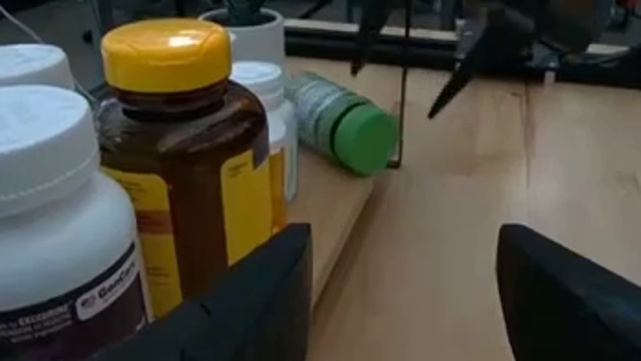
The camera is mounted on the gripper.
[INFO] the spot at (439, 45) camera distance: 0.779 metres
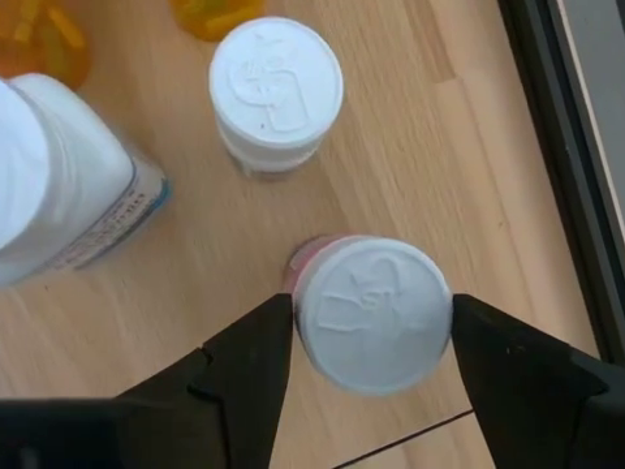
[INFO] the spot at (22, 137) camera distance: 0.085 metres
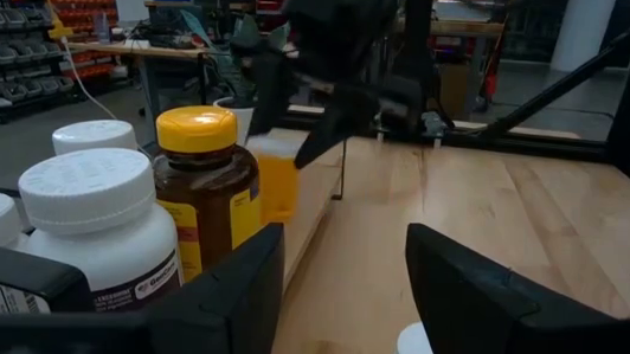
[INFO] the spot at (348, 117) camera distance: 0.322 metres
